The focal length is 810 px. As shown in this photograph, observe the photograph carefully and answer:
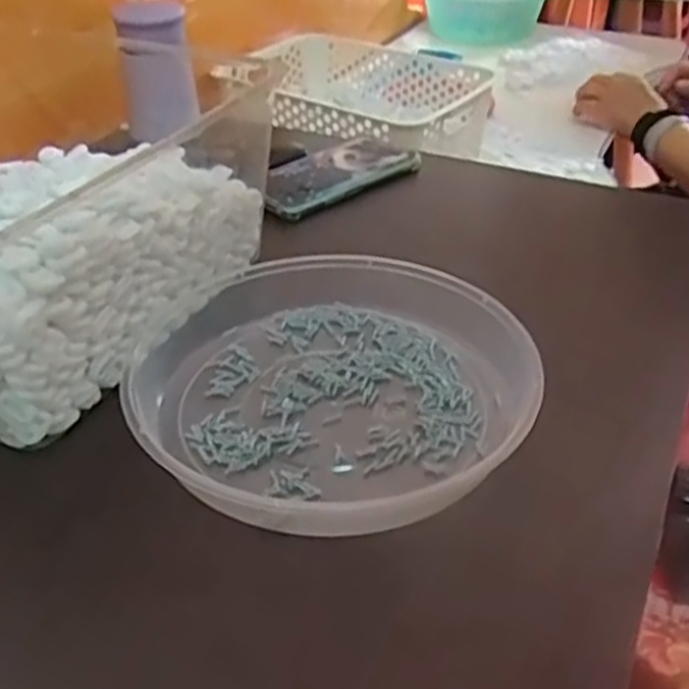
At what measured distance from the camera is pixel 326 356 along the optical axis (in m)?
0.529

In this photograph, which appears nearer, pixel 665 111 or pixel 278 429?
pixel 278 429

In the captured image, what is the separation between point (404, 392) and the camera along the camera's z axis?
49.9 centimetres

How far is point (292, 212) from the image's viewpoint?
2.276 ft

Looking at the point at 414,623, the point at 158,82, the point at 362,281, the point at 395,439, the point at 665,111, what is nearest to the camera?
the point at 414,623

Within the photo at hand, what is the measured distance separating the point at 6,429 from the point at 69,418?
0.115 feet

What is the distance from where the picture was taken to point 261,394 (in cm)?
50.2

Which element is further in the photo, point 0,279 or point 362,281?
point 362,281

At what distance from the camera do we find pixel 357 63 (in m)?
1.111

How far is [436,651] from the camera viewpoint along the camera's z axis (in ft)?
1.177

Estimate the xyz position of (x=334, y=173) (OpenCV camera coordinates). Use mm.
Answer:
(-9, -158, 755)

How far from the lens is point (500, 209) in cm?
77.7

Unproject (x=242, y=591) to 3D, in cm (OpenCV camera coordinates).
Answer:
(-4.8, 11.7, 38.4)

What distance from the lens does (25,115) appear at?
2.435 feet

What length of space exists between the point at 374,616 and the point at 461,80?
0.801 m

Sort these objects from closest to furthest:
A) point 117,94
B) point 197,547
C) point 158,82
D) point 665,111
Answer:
point 197,547, point 158,82, point 117,94, point 665,111

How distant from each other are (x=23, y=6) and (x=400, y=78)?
49.7cm

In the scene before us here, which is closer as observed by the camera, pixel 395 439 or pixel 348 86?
pixel 395 439

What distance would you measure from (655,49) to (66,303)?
4.506ft

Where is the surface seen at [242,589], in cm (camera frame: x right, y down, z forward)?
(-4.8, 11.6, 38.4)

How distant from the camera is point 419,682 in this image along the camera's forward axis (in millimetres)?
347

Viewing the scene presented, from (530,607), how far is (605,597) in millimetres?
39

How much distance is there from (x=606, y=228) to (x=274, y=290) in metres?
0.334
